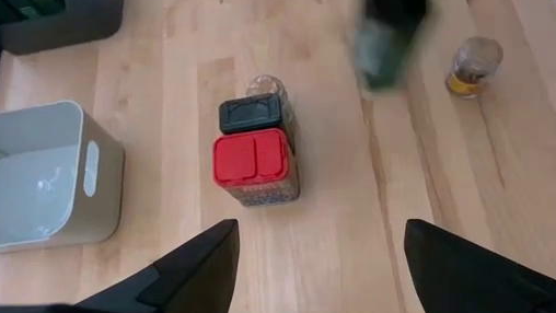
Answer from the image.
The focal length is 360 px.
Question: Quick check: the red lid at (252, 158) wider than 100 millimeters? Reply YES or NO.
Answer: NO

